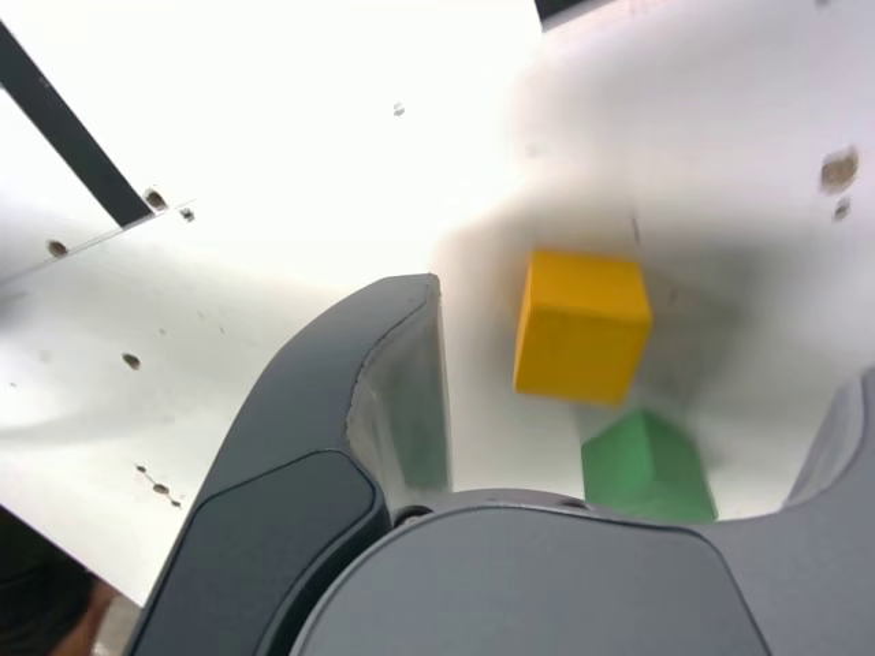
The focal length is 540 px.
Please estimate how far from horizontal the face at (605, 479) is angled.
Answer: About 89°
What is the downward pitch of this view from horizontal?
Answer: About 52°
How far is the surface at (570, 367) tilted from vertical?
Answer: About 89°
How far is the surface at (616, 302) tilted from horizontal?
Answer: About 89°
